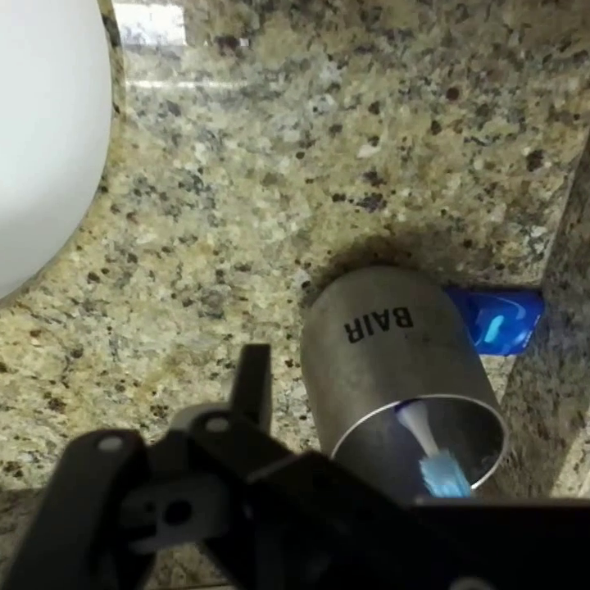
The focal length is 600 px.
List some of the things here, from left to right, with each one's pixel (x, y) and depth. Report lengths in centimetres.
metal cup: [376, 339], 25.9 cm
blue toothbrush: [442, 474], 16.7 cm

